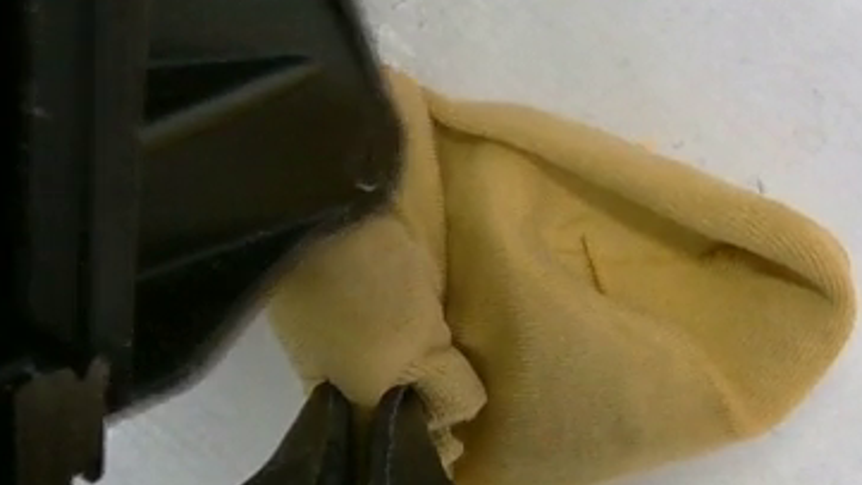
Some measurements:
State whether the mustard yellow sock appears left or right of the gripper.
right
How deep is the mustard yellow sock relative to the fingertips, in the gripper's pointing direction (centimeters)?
~0.7 cm
